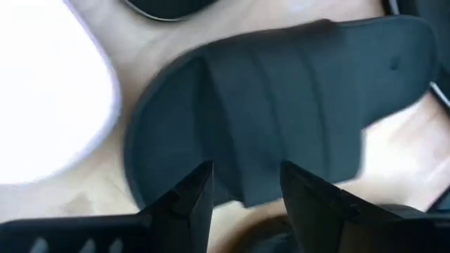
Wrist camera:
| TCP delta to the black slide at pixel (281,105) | Right: 0.015 meters, up: 0.030 meters and forward: 0.005 meters |
